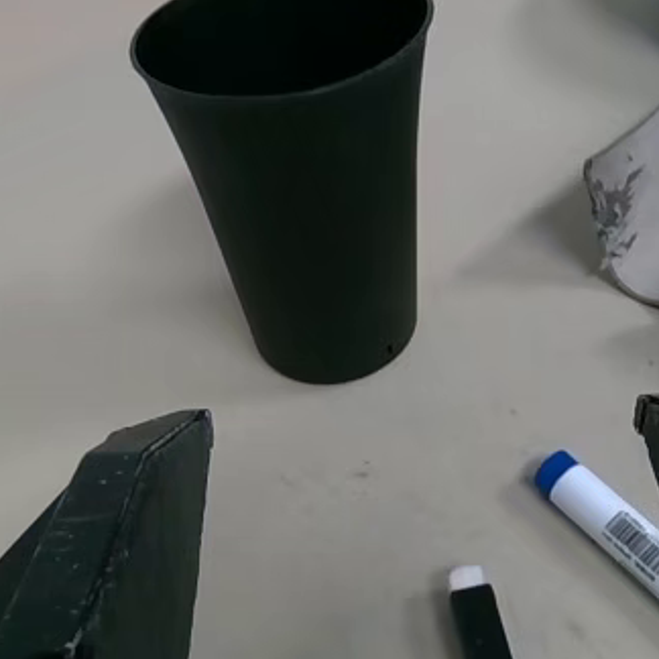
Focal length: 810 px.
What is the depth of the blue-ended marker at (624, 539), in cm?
21.1
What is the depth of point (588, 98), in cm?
35.6
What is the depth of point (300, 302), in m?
0.23
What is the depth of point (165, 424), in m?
0.09
